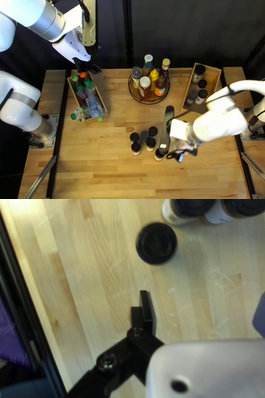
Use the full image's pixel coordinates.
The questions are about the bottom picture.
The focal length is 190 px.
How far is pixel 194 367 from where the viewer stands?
3.13 inches

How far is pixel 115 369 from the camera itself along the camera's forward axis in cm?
10.2

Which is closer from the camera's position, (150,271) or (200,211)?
(200,211)

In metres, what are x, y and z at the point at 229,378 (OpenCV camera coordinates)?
(0.035, 0.029, 0.072)

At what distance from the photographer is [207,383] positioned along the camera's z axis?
0.072 meters

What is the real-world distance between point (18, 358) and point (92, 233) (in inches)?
10.99

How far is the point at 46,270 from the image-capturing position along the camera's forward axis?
322 millimetres

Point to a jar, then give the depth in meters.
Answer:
[156,244], 0.207 meters

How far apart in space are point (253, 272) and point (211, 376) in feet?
1.007

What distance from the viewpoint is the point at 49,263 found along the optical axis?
319 millimetres

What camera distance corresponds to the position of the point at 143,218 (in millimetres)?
301

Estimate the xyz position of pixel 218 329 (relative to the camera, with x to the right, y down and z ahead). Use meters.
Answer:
(0.152, 0.055, 0.348)

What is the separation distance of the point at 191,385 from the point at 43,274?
314 millimetres

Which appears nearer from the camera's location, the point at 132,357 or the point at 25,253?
the point at 132,357

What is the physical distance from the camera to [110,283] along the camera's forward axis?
32.7 centimetres

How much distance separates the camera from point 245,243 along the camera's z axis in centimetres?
30.9

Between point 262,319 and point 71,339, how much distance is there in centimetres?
29.9
